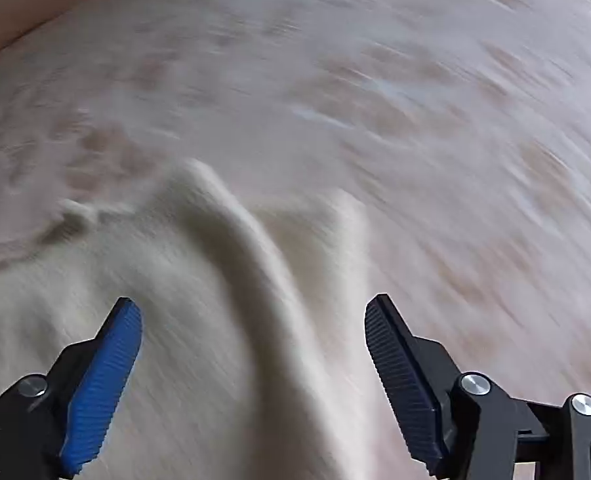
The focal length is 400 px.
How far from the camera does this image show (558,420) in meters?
0.072

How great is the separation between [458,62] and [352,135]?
0.435 feet

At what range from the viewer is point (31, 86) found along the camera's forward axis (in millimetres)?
519

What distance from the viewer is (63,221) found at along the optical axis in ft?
1.031

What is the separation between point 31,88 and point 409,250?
608mm

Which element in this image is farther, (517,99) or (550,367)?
(517,99)

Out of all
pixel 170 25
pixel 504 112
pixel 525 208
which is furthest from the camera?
pixel 170 25

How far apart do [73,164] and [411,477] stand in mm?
395

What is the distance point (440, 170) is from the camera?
0.268 metres

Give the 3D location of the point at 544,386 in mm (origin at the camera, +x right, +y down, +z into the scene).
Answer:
(133, 79, 176)

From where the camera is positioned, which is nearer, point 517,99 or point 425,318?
point 425,318

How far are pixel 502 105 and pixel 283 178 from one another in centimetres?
18.9

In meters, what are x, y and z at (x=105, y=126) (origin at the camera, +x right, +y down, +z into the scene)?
(-0.203, -0.120, 0.390)

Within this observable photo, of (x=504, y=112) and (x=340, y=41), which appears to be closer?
(x=504, y=112)

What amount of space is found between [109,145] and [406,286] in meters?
0.311

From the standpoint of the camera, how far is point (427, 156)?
0.277m

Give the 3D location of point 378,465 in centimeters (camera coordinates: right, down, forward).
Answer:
(4.3, 11.1, 17.6)

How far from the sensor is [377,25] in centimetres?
37.7

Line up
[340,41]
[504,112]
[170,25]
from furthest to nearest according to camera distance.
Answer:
[170,25], [340,41], [504,112]

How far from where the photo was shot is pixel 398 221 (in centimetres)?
24.7

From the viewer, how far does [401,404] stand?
0.306 feet

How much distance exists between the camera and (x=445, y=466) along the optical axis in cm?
6.9

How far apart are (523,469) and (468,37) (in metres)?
0.363
